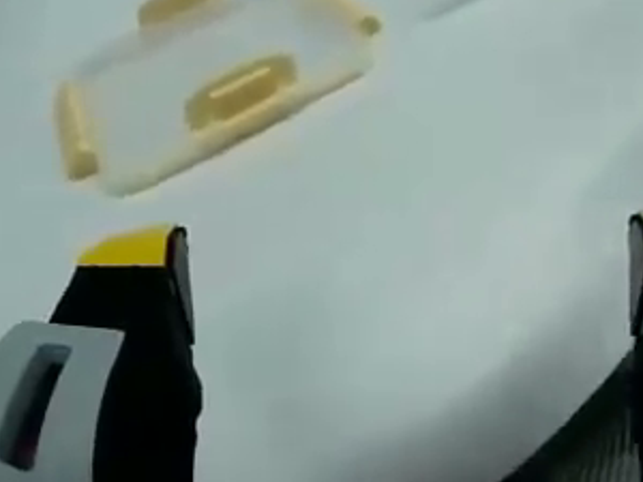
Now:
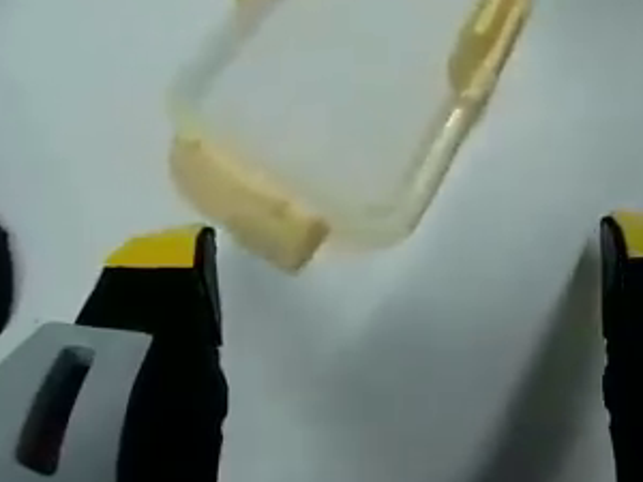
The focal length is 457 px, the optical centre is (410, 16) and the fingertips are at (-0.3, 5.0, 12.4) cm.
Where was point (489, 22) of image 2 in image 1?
[226, 94]
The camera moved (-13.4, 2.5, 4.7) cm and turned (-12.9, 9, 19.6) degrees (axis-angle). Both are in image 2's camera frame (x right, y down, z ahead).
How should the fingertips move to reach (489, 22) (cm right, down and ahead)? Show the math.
Same point in image 1: (226, 94)
Lens distortion: large, but it mostly cancels out here
Corrected for the turn = (226, 94) rotated by (12.9, -9, -19.6) degrees = (166, 66)
Disparity in x = 166 - 489 = -323 px
Pixels from centre = 166 - 410 = -244 px
Depth = (focal length · move right - pixels from centre · move ahead) / disparity = (457 · (-13.4) - (-244) · 4.7) / (-323) = (-6123.8 - (-1146.8)) / (-323) = -4977 / (-323) = 15.4 cm
Right of the camera = (x - centre x) · depth / focal length = (489 - 410) · 15.4 / 457 = 2.7 cm
Down from the camera = (y - centre y) · depth / focal length = (22 - 16) · 15.4 / 457 = 0.2 cm
From the fingertips = (right, down, depth) - fingertips = (2.7, 0.2, 15.4) - (-0.3, 5.0, 12.4) = (3.0, -4.8, 3.0) cm
Would the fingertips close on that exact spot? no
